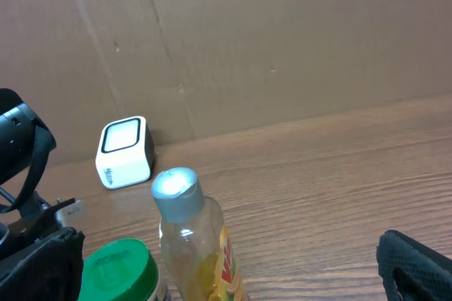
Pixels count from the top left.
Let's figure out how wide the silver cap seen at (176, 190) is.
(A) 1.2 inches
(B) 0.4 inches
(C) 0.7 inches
A
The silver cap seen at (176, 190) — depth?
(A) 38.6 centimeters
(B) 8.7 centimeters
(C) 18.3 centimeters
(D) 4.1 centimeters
C
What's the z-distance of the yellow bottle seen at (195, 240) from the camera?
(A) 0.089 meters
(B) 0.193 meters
B
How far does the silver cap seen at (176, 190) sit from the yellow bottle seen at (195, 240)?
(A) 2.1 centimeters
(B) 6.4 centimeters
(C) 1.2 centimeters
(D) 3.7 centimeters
D
